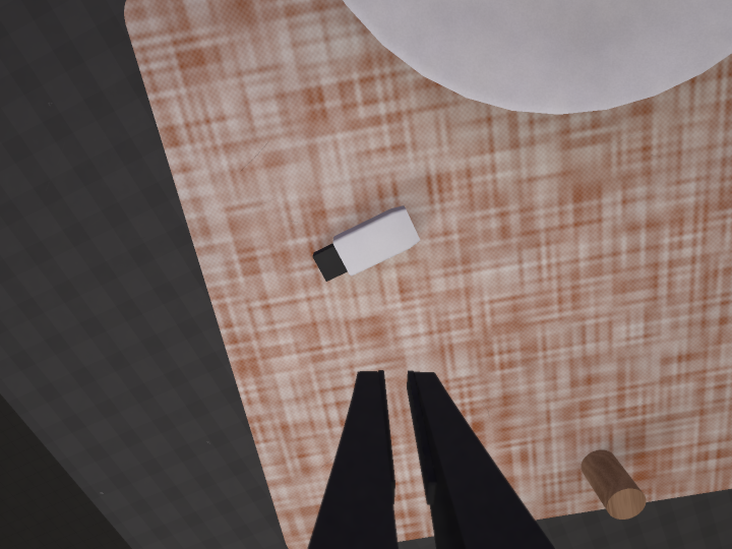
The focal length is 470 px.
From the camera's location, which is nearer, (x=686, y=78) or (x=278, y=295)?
(x=686, y=78)

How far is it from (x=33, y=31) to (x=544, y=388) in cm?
28.7

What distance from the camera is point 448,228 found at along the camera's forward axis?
0.220 metres

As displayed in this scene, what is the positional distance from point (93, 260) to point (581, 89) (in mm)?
226

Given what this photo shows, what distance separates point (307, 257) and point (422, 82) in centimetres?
9.3

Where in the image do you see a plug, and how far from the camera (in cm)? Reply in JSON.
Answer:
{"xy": [367, 244], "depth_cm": 21.1}

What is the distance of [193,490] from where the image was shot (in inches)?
10.55

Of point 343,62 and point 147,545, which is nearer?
point 343,62

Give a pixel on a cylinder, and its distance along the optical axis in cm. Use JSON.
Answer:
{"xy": [613, 485], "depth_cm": 24.1}

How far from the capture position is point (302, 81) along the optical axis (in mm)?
198

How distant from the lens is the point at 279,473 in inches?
10.35

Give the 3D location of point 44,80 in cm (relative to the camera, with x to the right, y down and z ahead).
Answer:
(-13.5, -8.1, 19.7)

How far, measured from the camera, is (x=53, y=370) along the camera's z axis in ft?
0.790

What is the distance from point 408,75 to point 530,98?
0.051 metres

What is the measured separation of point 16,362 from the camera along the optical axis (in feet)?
0.783

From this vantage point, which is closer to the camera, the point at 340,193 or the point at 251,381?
the point at 340,193

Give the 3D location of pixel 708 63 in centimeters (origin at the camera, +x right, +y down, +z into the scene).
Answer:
(12.9, -7.9, 17.7)

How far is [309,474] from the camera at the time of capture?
264 mm

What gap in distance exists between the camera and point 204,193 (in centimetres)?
21.2
